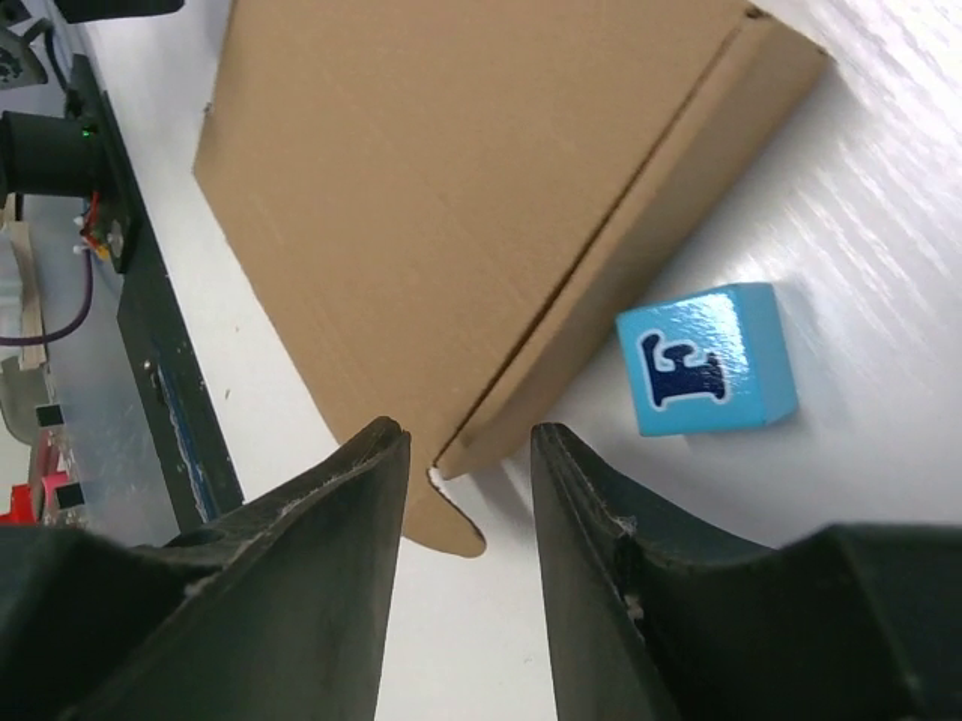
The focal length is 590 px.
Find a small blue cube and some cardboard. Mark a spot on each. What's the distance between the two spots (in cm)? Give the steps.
Small blue cube: pixel (707, 353), depth ≈ 11.9 cm
Cardboard: pixel (445, 187), depth ≈ 15.2 cm
Difference across the image ≈ 7.0 cm
Depth difference = 15.2 - 11.9 = 3.3 cm
Distance = sqrt(difference across the image^2 + depth difference^2) = sqrt(7.0^2 + 3.3^2) = 7.7 cm
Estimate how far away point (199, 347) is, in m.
0.383
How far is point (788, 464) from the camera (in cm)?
12.8
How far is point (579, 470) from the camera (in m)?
0.102
